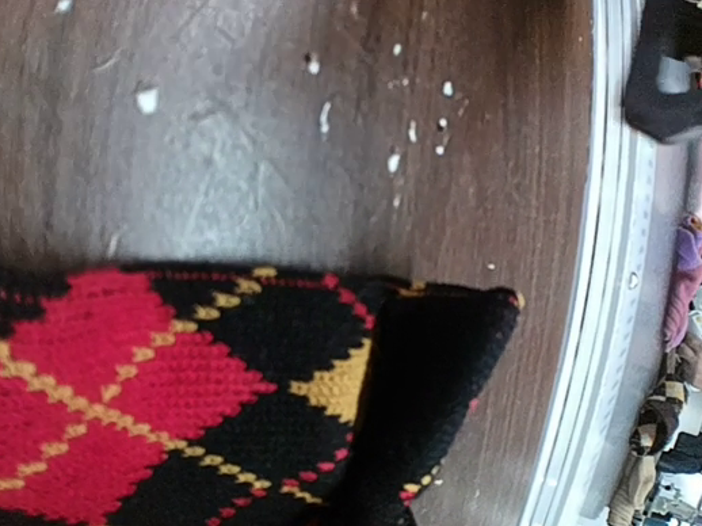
### Estimate the distance that separates the spot at x=381, y=119 and the spot at x=334, y=484. Use centimeters. Leave out the unit.
6.6

### what's the real distance the spot at x=247, y=231 to the spot at x=355, y=351
Use centimeters. Leave out the unit.
2.6

### If you stretched a string from the spot at x=409, y=353 straight to the spot at x=676, y=7, how long would it be (centimeters)? Leave out the unit.
14.5

### Report the depth value at the spot at x=247, y=231. Use centimeters. Leave out the unit.
6.7

### For this image, determine the depth of the spot at x=409, y=353. Use centimeters. Leave out the unit.
7.9

